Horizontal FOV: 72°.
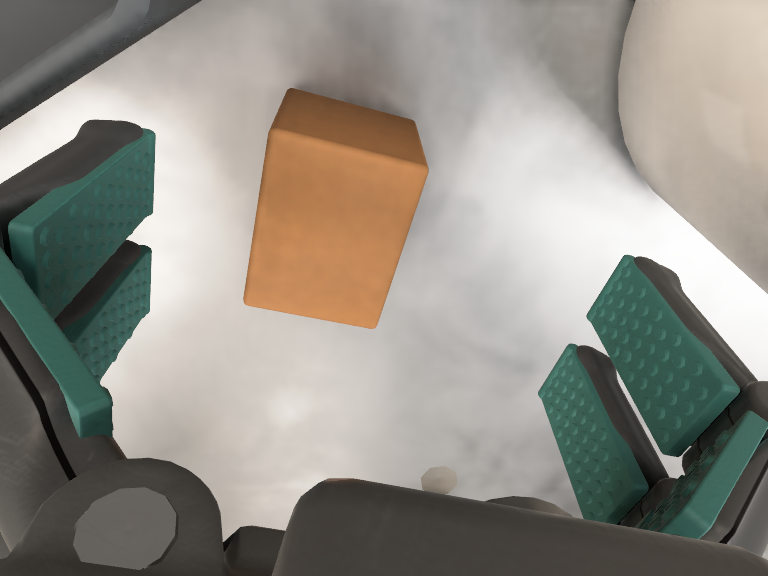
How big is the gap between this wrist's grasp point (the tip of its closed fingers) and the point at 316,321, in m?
0.101

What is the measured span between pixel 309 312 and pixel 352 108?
68 millimetres

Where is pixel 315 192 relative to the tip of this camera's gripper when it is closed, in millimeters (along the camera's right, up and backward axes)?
(-18, 25, -12)

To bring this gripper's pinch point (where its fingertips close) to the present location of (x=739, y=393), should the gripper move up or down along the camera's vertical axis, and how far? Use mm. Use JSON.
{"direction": "down", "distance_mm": 21}

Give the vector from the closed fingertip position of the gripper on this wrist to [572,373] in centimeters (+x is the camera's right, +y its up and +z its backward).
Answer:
(5.2, -2.5, -0.5)

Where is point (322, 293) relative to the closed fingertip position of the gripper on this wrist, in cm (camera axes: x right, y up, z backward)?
(-1.8, -0.3, -3.2)

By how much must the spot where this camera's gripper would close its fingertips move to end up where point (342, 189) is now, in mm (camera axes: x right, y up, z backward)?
(-10, 26, -12)

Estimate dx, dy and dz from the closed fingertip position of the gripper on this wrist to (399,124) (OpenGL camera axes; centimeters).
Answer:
(0.7, 5.2, -3.6)

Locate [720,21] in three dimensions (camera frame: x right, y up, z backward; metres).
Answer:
(0.079, 0.063, -0.124)

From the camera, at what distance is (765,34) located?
11.0 centimetres

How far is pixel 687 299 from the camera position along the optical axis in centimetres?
11.9

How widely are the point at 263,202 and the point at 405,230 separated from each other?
4.2 cm

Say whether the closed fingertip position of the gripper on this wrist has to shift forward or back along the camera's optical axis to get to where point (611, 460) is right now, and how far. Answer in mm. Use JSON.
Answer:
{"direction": "back", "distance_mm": 18}

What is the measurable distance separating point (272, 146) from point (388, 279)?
5.3 cm

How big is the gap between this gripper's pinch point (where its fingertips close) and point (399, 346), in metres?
0.109

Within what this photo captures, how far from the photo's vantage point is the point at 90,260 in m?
0.098

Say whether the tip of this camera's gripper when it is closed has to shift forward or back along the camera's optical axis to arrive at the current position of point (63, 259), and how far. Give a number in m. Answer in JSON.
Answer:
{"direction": "back", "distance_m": 0.050}

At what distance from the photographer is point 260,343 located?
23.7cm

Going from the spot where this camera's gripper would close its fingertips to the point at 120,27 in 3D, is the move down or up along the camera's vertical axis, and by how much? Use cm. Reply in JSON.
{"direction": "up", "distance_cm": 4.8}

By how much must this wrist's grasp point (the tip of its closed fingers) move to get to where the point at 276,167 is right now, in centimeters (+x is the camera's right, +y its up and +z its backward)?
(-2.8, 3.1, -0.8)
